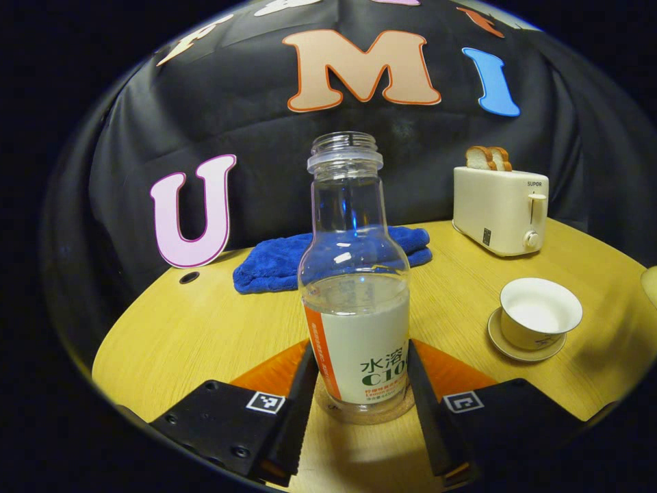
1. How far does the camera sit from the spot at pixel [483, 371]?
I'd estimate 0.116 meters.
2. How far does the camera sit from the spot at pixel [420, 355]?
I'd estimate 0.102 meters.
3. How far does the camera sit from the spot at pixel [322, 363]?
I'd estimate 0.106 meters.
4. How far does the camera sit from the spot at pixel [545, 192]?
I'd estimate 0.211 meters.
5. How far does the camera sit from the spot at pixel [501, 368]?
I'd estimate 0.111 meters.
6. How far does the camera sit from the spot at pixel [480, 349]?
I'd estimate 0.141 meters.
